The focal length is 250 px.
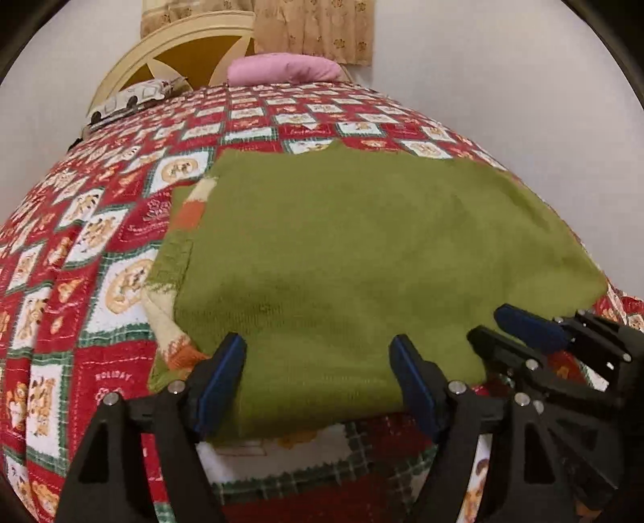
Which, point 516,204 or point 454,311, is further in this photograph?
point 516,204

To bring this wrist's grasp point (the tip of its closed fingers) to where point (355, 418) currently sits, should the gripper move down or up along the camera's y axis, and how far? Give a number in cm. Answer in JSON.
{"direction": "down", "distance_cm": 3.3}

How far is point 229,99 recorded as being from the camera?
1.987 ft

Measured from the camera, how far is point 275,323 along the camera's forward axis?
124 mm

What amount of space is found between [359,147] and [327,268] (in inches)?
9.32

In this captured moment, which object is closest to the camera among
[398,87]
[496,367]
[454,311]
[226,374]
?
[226,374]

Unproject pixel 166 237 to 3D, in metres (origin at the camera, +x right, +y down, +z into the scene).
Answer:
(-0.108, -0.028, 0.156)

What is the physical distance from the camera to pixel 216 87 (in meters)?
0.904

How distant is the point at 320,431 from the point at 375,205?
0.541 feet

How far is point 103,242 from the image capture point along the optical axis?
0.577 feet

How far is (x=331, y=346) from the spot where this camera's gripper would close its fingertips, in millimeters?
14

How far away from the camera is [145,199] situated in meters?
0.215

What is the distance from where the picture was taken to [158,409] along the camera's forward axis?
60mm

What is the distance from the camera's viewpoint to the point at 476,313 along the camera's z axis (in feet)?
0.451

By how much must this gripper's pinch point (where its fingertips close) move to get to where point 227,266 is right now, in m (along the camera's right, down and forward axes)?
(-0.051, -0.040, 0.008)

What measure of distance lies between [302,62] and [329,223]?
1.098 metres

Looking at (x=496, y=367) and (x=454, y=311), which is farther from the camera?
(x=454, y=311)

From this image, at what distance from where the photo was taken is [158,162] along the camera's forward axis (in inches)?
11.00

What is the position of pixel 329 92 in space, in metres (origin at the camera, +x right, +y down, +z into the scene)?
(0.053, -0.619, 0.670)

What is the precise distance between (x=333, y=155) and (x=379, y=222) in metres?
0.125

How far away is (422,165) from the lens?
0.862ft

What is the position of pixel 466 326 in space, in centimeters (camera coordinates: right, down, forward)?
(9.6, 3.2, 13.3)

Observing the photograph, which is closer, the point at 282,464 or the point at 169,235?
the point at 282,464

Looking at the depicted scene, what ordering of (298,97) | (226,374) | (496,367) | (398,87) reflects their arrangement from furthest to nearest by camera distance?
1. (398,87)
2. (298,97)
3. (496,367)
4. (226,374)

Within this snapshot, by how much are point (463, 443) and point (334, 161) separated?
0.258 metres

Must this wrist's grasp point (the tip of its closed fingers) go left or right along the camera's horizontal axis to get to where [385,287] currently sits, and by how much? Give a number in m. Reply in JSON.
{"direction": "right", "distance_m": 0.042}

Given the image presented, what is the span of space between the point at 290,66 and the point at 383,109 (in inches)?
24.41
